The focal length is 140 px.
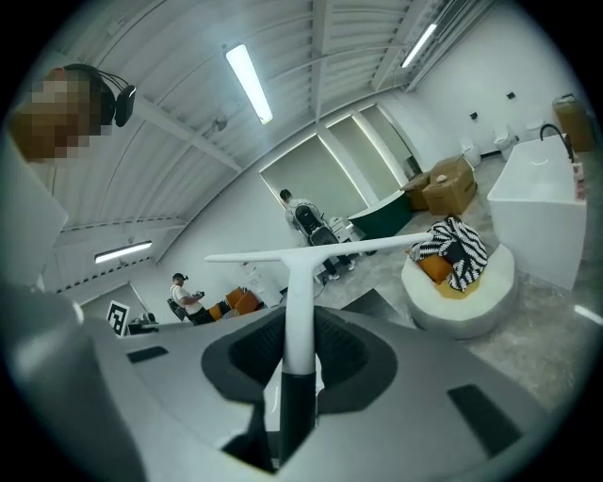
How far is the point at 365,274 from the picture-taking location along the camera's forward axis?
1863 mm

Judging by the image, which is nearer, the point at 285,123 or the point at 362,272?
the point at 362,272

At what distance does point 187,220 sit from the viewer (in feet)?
8.939

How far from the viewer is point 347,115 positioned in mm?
2512

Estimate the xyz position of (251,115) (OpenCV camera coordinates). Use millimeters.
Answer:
(-710, -1794, 1643)

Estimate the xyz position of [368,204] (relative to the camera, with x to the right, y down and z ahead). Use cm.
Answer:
(145.9, -69.2, 278.6)

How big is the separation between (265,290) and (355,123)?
414.2cm

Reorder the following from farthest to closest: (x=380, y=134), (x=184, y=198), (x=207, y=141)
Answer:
(x=380, y=134), (x=184, y=198), (x=207, y=141)

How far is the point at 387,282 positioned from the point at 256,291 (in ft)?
7.785

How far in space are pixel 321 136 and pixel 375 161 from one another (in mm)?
1293

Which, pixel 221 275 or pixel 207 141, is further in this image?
pixel 221 275

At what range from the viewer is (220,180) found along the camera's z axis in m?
2.573

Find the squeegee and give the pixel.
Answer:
(299, 282)

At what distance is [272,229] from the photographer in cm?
289.5

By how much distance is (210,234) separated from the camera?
115.11 inches

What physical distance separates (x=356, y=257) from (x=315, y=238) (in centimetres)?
98.9

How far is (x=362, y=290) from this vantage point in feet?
5.321

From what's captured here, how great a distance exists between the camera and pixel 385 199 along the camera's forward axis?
2562mm
